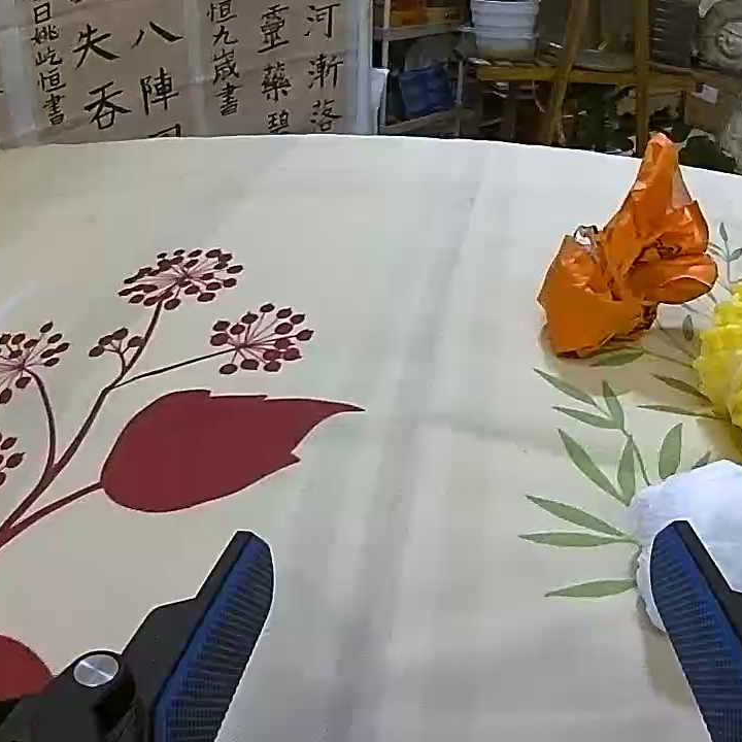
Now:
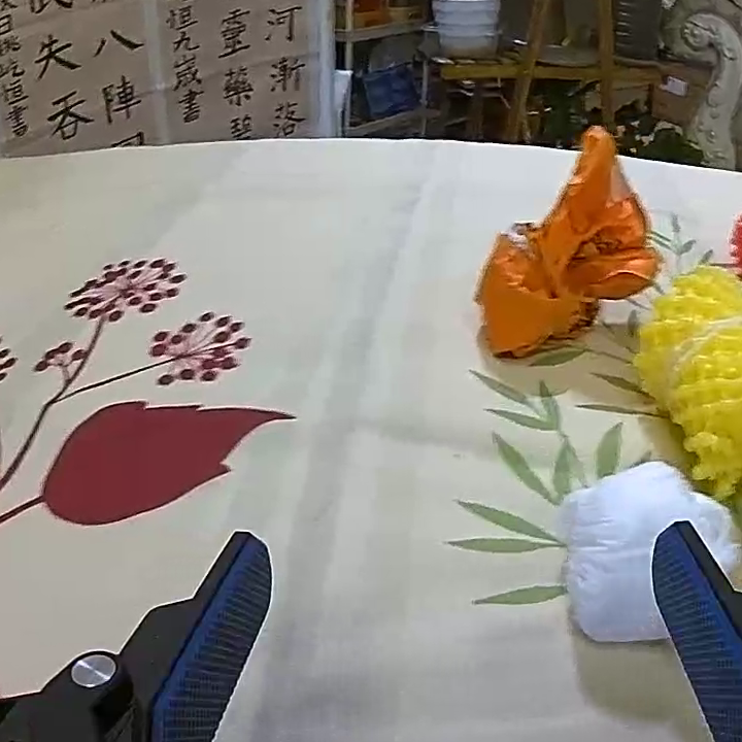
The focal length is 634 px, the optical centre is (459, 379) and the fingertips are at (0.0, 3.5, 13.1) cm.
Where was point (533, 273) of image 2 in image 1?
[598, 275]
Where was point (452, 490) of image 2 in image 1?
[523, 485]
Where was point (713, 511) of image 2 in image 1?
out of view
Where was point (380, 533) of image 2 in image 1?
[453, 527]
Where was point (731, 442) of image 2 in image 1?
out of view
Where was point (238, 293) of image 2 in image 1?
[297, 285]
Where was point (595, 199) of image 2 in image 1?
[657, 205]
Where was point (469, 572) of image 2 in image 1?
[540, 565]
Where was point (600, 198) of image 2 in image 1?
[662, 204]
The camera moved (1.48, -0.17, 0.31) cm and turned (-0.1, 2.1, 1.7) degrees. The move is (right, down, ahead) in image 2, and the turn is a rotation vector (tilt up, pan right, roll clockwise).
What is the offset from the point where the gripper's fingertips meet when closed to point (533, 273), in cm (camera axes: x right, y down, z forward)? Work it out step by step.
Same point in image 1: (598, 275)
Lens distortion: too large to triangulate
Depth by eye ~ 22.4 cm
Right of the camera = (x - centre x) * depth / focal length = (533 - 459) * 22.4 / 634 = 2.6 cm
Down from the camera = (y - centre y) * depth / focal length = (273 - 379) * 22.4 / 634 = -3.7 cm
From the fingertips = (right, down, depth) - fingertips = (2.6, -3.7, 22.4) - (0.0, 3.5, 13.1) = (2.6, -7.2, 9.3) cm
Between the fingers? no
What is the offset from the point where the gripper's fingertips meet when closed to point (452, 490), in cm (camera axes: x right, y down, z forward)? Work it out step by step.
Same point in image 1: (523, 485)
Lens distortion: small
Without the rotation = (523, 485) rotated by (0.1, -2.1, -1.7) degrees = (503, 482)
Shift in x = 503 - 452 = 51 px
Pixels from centre = 503 - 459 = 44 px
Depth = (focal length * move right - pixels from centre * move ahead) / shift = (634 * 1.48 - 44 * 0.31) / 51 = (938.32 - 13.64) / 51 = 924.68 / 51 = 18.1 cm
Right of the camera = (x - centre x) * depth / focal length = (452 - 459) * 18.1 / 634 = -0.2 cm
Down from the camera = (y - centre y) * depth / focal length = (490 - 379) * 18.1 / 634 = 3.2 cm
From the fingertips = (right, down, depth) - fingertips = (-0.2, 3.2, 18.1) - (0.0, 3.5, 13.1) = (-0.2, -0.3, 5.0) cm
Between the fingers? no
